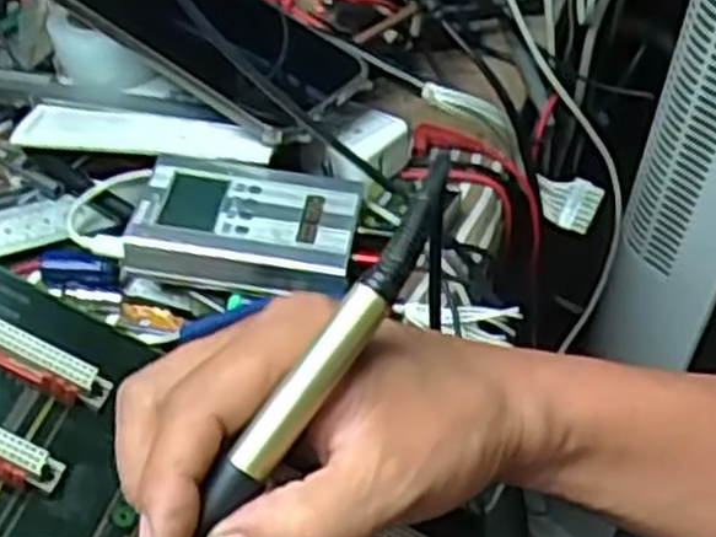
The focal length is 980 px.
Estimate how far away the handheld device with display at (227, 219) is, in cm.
46.2
